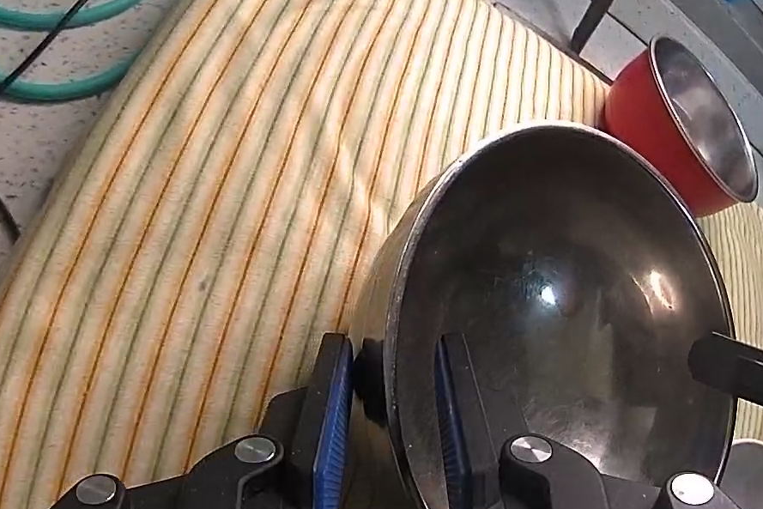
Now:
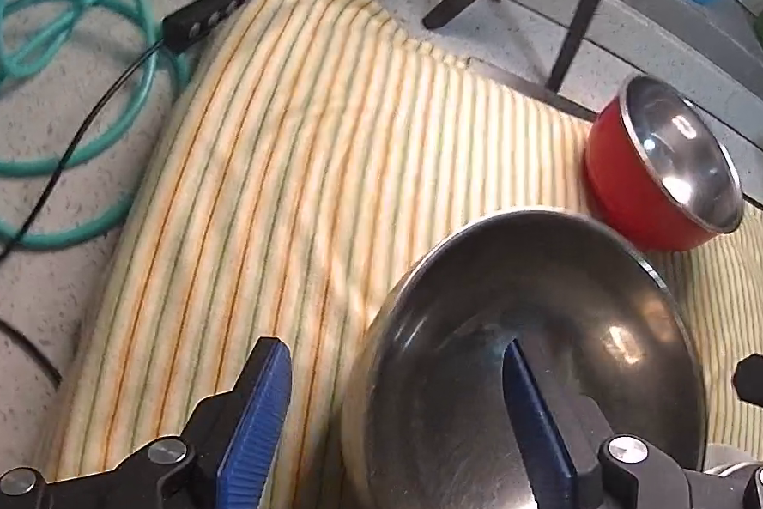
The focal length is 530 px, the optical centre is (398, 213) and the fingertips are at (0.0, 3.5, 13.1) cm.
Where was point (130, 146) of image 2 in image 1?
[141, 16]
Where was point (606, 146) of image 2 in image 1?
[630, 97]
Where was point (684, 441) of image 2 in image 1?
[711, 407]
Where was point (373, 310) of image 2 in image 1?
[377, 206]
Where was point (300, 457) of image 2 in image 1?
[281, 352]
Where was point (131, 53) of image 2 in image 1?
out of view
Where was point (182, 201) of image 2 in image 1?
[192, 56]
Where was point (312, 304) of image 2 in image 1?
[314, 186]
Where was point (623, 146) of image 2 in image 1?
[650, 95]
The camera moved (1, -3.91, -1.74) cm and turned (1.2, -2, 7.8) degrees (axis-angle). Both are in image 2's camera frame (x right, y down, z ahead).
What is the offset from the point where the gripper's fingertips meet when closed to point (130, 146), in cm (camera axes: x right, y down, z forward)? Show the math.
In image 1: (141, 16)
Lens distortion: too large to triangulate
Depth by eye ≈ 24.2 cm
Right of the camera ≈ -13.6 cm
Down from the camera ≈ -3.4 cm
Offset = (right, down, depth) - fingertips = (-13.6, -3.4, 24.2) - (0.0, 3.5, 13.1) = (-13.6, -6.9, 11.1) cm
Between the fingers? no
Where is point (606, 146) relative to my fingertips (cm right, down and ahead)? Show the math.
In image 1: (630, 97)
Lens distortion: too large to triangulate
Depth by eye ≈ 27.7 cm
Right of the camera ≈ 11.6 cm
Down from the camera ≈ -3.7 cm
Offset = (right, down, depth) - fingertips = (11.6, -3.7, 27.7) - (0.0, 3.5, 13.1) = (11.6, -7.2, 14.6) cm
Between the fingers? no
